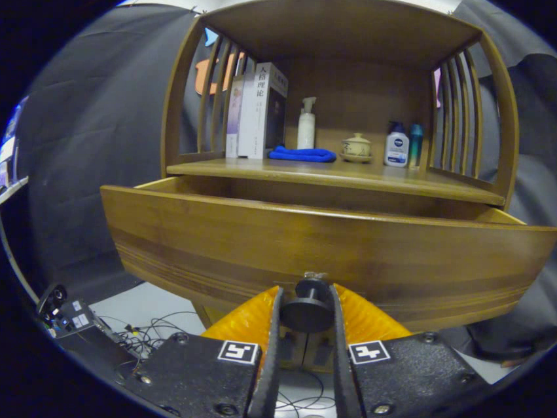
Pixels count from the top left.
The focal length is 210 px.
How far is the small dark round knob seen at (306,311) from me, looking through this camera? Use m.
Maybe 0.108 m.
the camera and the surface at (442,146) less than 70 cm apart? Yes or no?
Yes.
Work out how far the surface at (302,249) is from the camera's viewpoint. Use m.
I'd estimate 0.141 m.
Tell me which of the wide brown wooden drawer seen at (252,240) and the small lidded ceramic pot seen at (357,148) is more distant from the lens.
It's the small lidded ceramic pot.
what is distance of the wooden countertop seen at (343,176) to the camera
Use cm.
Approximately 24.2 cm.
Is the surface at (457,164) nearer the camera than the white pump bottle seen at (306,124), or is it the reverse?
The surface at (457,164) sits closer.
